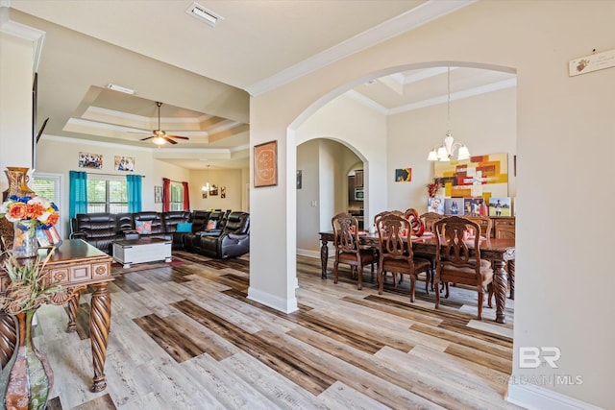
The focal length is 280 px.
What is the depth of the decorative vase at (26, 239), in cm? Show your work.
Endpoints: (24, 220), (24, 258)
True size ≈ 23.6 cm
Size in the image = 258 − 220 = 38 px
Depth = focal length × true size / size in the image = 280 × 23.6 / 38 = 173.9 cm
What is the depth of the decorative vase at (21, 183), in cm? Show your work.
Endpoints: (4, 172), (33, 172)
True size ≈ 19.6 cm
Size in the image = 33 − 4 = 29 px
Depth = focal length × true size / size in the image = 280 × 19.6 / 29 = 189.2 cm
